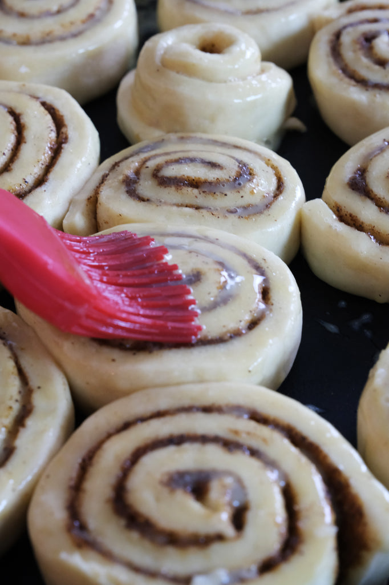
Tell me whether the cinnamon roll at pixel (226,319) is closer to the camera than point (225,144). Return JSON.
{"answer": true}

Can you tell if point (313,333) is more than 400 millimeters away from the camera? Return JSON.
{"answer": false}

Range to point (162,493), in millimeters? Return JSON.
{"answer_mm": 224}

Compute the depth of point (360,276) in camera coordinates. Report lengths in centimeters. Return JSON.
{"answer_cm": 29.0}

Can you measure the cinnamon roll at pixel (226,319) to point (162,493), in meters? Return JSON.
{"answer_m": 0.055}

